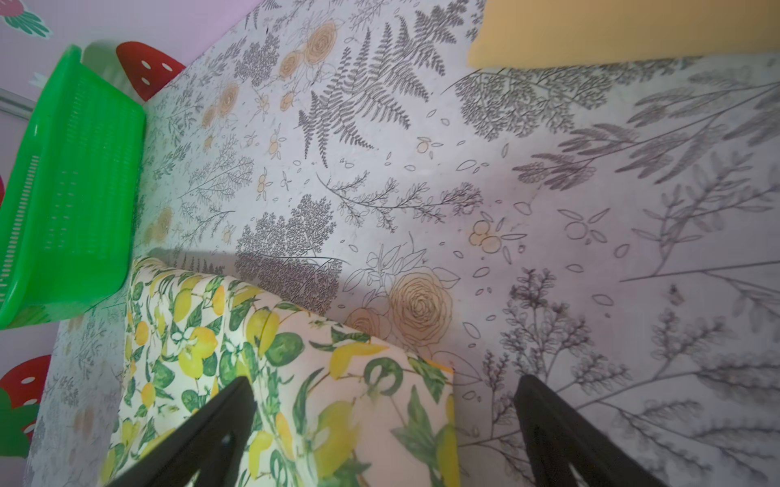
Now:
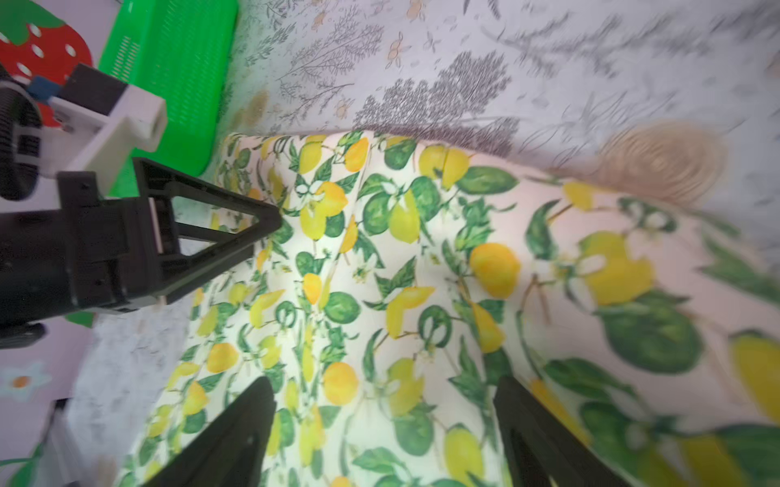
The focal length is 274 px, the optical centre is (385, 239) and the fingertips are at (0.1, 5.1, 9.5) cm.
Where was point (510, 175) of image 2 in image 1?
[301, 342]
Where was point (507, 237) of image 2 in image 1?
[285, 410]
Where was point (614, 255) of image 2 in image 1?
[337, 427]
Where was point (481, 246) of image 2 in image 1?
[278, 414]
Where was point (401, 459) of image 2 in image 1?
out of view
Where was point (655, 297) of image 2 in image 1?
[346, 469]
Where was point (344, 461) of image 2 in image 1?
out of view
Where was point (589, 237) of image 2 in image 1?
[327, 409]
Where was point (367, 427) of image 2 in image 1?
out of view
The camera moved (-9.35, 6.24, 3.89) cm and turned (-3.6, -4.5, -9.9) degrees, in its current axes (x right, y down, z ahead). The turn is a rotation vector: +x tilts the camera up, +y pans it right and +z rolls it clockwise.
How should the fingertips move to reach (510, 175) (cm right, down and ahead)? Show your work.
In image 1: (301, 342)
Lens distortion: small
Without the rotation = (301, 342) rotated by (3.6, 4.5, 9.9) degrees = (311, 307)
Parallax in x = 311 - 510 = -199 px
Pixels from centre = 311 - 385 = -74 px
Depth = (focal length * move right - pixels from centre * move ahead) / parallax = (274 * (-9.35) - (-74) * 3.89) / (-199) = (-2561.9 - (-287.86)) / (-199) = -2274.04 / (-199) = 11.4 cm
Right of the camera: about 5.2 cm
Down from the camera: about -2.5 cm
Offset = (right, down, depth) - fingertips = (5.2, -2.5, 11.4) - (0.1, 5.1, 9.5) = (5.1, -7.6, 1.9) cm
Between the fingers? no
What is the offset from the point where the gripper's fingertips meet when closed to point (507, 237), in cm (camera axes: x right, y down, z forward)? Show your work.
In image 1: (285, 410)
Lens distortion: small
Without the rotation = (285, 410) rotated by (3.6, 4.5, 9.9) degrees = (287, 366)
Parallax in x = 287 - 507 = -220 px
Pixels from centre = 287 - 385 = -98 px
Depth = (focal length * move right - pixels from centre * move ahead) / parallax = (274 * (-9.35) - (-98) * 3.89) / (-220) = (-2561.9 - (-381.22)) / (-220) = -2180.68 / (-220) = 9.9 cm
Right of the camera = (x - centre x) * depth / focal length = (507 - 385) * 9.9 / 274 = 4.4 cm
Down from the camera = (y - centre y) * depth / focal length = (237 - 239) * 9.9 / 274 = -0.1 cm
Offset = (right, down, depth) - fingertips = (4.4, -0.1, 9.9) - (0.1, 5.1, 9.5) = (4.3, -5.2, 0.4) cm
Between the fingers? no
